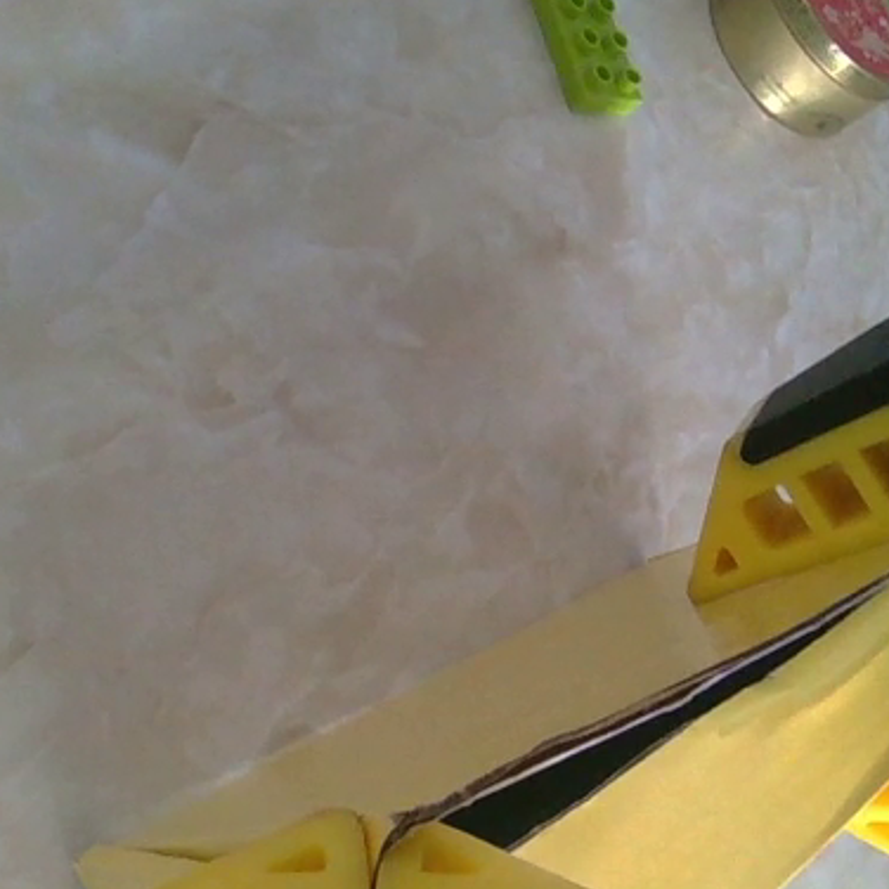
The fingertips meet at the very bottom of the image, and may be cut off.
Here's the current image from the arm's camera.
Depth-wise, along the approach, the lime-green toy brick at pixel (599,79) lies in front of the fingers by 320 mm.
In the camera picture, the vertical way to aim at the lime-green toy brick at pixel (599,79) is up.
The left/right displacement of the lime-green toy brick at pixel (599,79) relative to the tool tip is 85 mm to the right.
